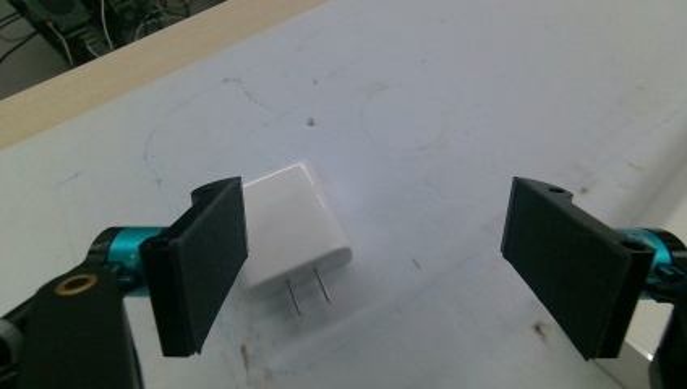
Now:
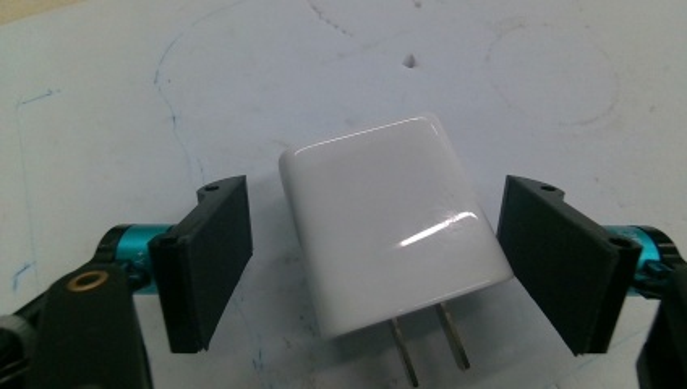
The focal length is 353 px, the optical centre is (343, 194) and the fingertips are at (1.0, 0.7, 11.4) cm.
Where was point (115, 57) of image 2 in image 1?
[117, 144]
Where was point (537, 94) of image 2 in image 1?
[392, 133]
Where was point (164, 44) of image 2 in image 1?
[148, 131]
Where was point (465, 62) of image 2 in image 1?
[346, 117]
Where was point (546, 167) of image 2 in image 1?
[396, 180]
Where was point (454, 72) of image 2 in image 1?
[339, 125]
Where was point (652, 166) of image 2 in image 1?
[464, 170]
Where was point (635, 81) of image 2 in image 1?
[457, 116]
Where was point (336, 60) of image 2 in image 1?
[261, 128]
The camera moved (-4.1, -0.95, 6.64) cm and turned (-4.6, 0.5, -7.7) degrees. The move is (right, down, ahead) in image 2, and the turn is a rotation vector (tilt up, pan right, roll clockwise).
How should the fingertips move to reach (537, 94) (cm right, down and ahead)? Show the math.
Same point in image 1: (392, 133)
Lens distortion: small
Corrected for the turn = (392, 133) rotated by (4.6, -0.5, 7.7) degrees = (399, 111)
Parallax in x = 399 − 537 = -138 px
Pixels from centre = 399 − 343 = 56 px
Depth = (focal length × move right − pixels from centre × move ahead) / parallax = (353 × (-4.1) − 56 × 6.64) / (-138) = (-1447.3 − 371.84) / (-138) = -1819.14 / (-138) = 13.2 cm
Right of the camera = (x − centre x) × depth / focal length = (537 − 343) × 13.2 / 353 = 7.3 cm
Down from the camera = (y − centre y) × depth / focal length = (94 − 194) × 13.2 / 353 = -3.7 cm
From the fingertips = (right, down, depth) − fingertips = (7.3, -3.7, 13.2) − (1.0, 0.7, 11.4) = (6.3, -4.4, 1.8) cm
Is that point where the fingertips would close? no
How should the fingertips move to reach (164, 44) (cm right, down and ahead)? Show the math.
Same point in image 1: (148, 131)
Lens distortion: small
Corrected for the turn = (148, 131) rotated by (4.6, -0.5, 7.7) degrees = (152, 74)
Parallax in y = 74 − 44 = 30 px
Pixels from centre = 74 − 194 = -120 px
Depth = (focal length × move down − pixels from centre × move ahead) / parallax = (353 × (-0.95) − (-120) × 6.64) / 30 = (-335.35 − (-796.8)) / 30 = 461.45 / 30 = 15.4 cm
Right of the camera = (x − centre x) × depth / focal length = (164 − 343) × 15.4 / 353 = -7.8 cm
Down from the camera = (y − centre y) × depth / focal length = (44 − 194) × 15.4 / 353 = -6.5 cm
From the fingertips = (right, down, depth) − fingertips = (-7.8, -6.5, 15.4) − (1.0, 0.7, 11.4) = (-8.8, -7.2, 4.0) cm
Is that point where the fingertips would close? no
